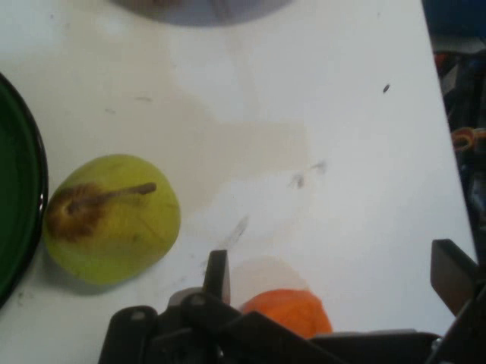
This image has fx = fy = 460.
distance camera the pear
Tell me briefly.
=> 0.236 meters, roughly.
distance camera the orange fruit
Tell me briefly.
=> 0.266 meters, roughly.
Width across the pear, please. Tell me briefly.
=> About 0.077 meters.
